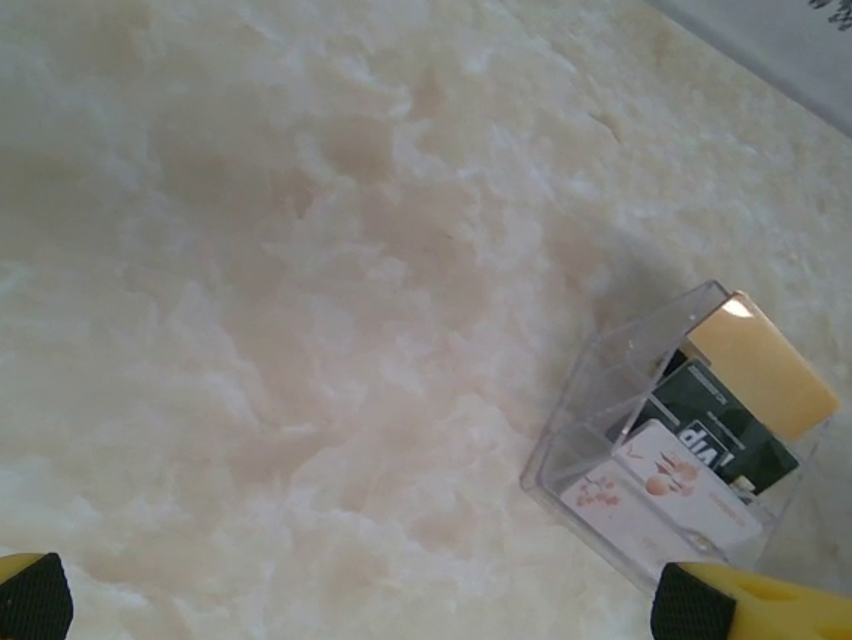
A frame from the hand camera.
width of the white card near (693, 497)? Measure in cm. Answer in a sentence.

The white card near (693, 497) has a width of 2.8 centimeters.

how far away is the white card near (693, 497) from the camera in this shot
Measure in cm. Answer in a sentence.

The depth of the white card near (693, 497) is 27.8 centimeters.

